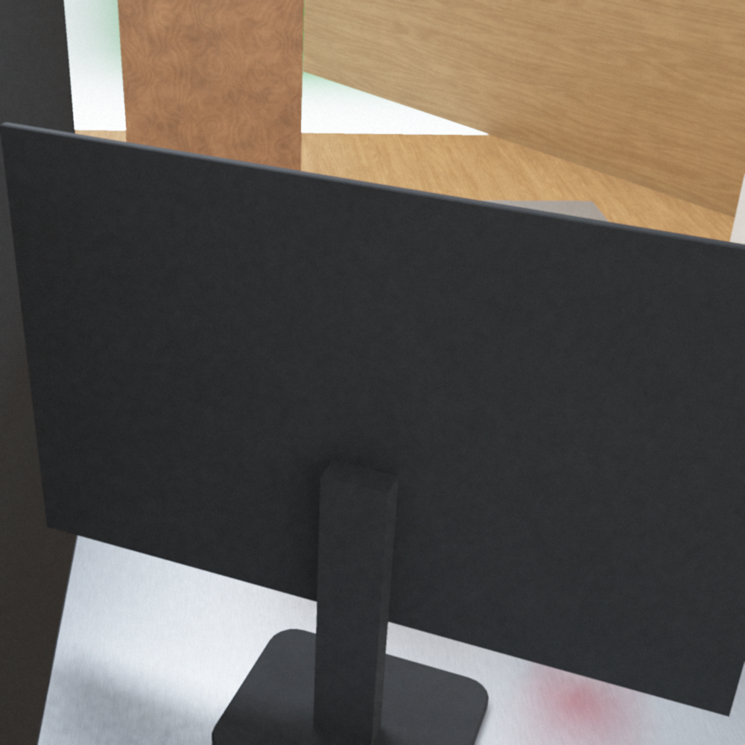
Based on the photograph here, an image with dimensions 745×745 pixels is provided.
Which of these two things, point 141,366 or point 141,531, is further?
point 141,531

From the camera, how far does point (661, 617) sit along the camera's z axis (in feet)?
2.747

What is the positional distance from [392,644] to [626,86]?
4424 mm

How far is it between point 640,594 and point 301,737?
13.25 inches

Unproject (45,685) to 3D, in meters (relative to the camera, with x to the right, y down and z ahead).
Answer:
(-0.494, 0.471, 1.672)

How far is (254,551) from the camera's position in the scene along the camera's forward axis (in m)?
0.949

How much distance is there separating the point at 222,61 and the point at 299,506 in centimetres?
179.9

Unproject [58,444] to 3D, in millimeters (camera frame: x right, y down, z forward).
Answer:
(-275, 63, 971)

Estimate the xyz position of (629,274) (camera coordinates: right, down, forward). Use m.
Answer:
(0.168, -0.064, 0.724)

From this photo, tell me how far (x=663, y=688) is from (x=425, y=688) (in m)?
0.248

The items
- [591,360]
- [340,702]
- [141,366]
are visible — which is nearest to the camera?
[591,360]

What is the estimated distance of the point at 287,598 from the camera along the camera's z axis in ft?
3.768

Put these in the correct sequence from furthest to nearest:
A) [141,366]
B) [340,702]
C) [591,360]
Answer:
1. [340,702]
2. [141,366]
3. [591,360]

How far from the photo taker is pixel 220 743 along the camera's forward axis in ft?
3.163

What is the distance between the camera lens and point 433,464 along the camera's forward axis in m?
0.845

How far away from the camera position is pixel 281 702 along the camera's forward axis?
3.313 feet

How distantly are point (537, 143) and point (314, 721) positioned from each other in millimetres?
4876

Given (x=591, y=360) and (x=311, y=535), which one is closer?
(x=591, y=360)

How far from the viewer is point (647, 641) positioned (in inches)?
33.52

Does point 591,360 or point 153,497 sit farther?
point 153,497

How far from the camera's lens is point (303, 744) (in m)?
0.968

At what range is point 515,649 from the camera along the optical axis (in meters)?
0.900

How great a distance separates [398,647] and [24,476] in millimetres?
686
